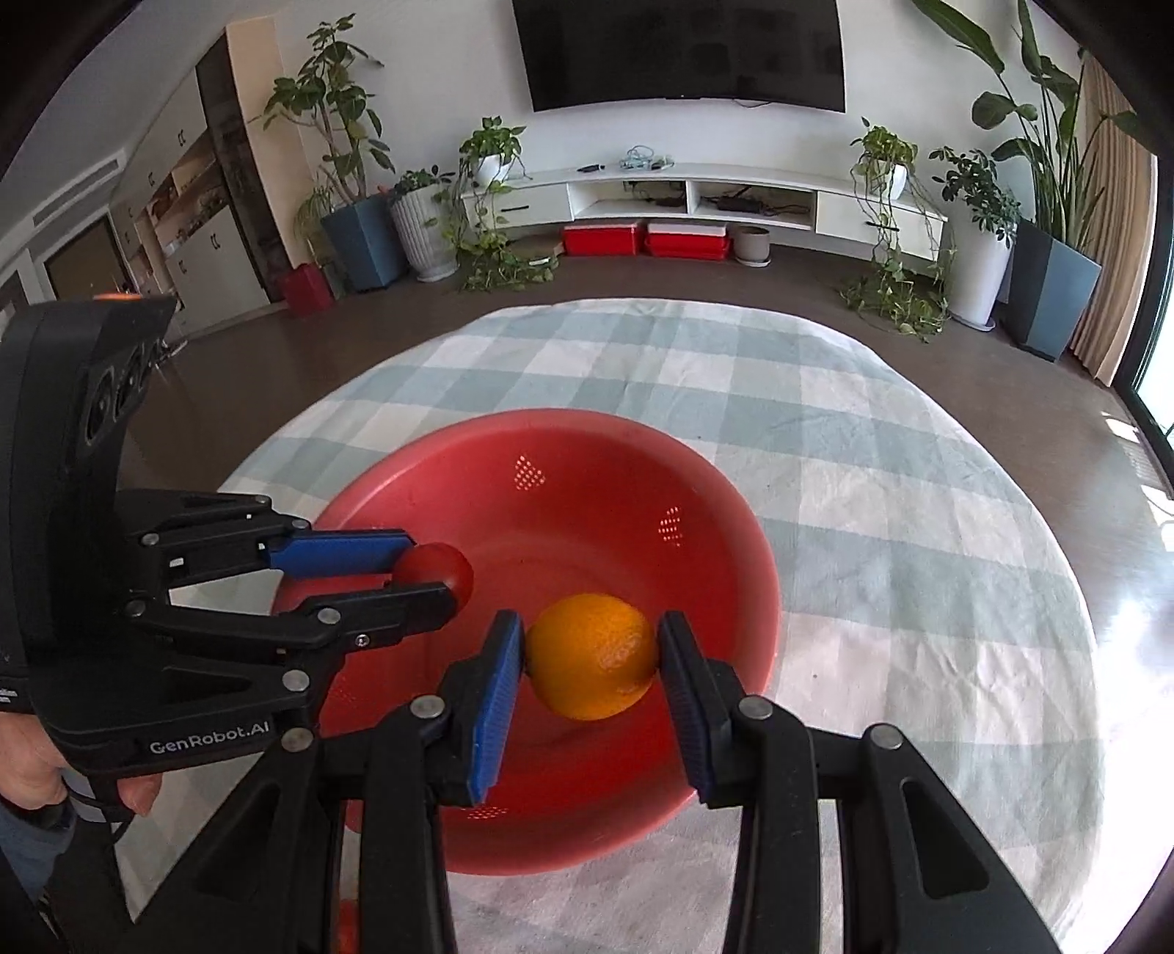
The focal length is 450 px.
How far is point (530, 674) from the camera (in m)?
0.116
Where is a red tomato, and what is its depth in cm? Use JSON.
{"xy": [430, 561], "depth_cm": 16.3}
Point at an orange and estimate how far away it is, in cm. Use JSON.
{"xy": [588, 647], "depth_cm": 10.8}
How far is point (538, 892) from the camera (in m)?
0.124
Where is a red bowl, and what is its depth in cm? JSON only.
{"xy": [556, 505], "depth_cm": 22.8}
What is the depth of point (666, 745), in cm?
12.8
